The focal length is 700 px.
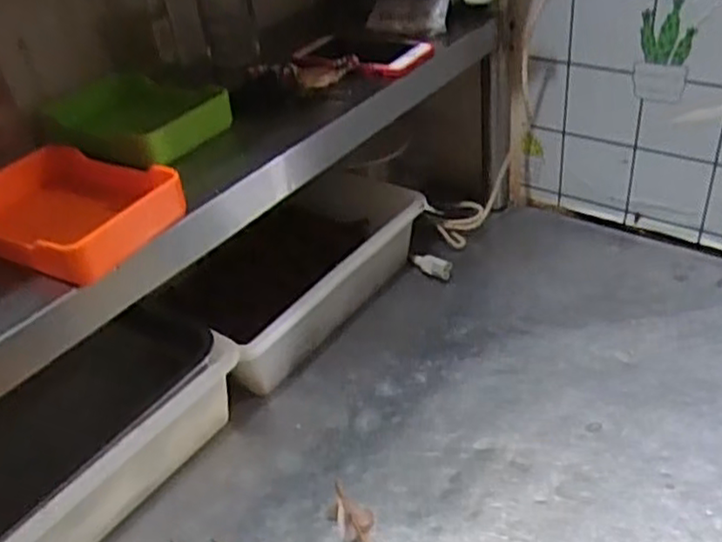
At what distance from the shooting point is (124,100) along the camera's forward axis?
78.5cm

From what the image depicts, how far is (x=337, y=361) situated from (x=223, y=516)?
0.718ft

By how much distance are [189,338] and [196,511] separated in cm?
17.2

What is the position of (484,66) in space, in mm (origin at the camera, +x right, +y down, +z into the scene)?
(158, -261, 889)

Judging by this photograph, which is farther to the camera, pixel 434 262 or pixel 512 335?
pixel 434 262

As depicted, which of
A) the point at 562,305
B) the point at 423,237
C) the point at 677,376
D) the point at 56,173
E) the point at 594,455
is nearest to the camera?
the point at 56,173

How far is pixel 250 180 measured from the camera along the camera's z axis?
0.61m

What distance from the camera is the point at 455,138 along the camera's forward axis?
3.263ft

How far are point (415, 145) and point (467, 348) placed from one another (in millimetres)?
316

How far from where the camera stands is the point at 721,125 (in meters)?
0.83

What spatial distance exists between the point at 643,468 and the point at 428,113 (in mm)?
507

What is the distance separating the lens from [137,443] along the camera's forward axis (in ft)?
2.15

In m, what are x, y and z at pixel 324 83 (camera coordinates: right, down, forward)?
(-0.038, -0.197, 0.730)

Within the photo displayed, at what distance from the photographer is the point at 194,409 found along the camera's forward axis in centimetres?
70.1

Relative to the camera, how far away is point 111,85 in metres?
0.78

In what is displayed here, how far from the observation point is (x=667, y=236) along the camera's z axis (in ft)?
3.07

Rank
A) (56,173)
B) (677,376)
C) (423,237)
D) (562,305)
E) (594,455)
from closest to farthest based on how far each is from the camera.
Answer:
(56,173) → (594,455) → (677,376) → (562,305) → (423,237)

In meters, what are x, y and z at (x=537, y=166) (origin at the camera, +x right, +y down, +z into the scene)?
(0.258, -0.152, 1.016)

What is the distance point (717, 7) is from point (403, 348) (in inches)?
20.22

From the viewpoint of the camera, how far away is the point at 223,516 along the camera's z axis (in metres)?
0.68

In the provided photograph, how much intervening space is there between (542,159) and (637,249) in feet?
0.61

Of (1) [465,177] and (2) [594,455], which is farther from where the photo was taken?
(1) [465,177]

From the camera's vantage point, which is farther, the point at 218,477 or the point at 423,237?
the point at 423,237
